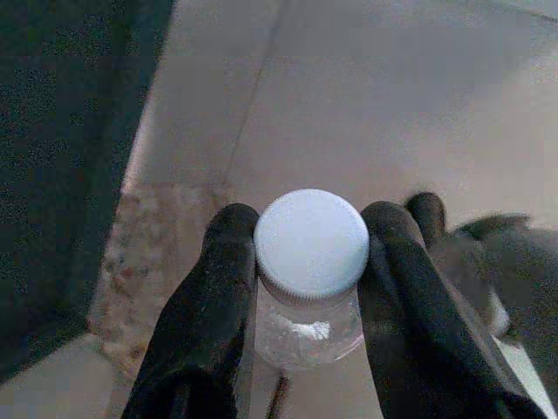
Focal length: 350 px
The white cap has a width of three centimetres.
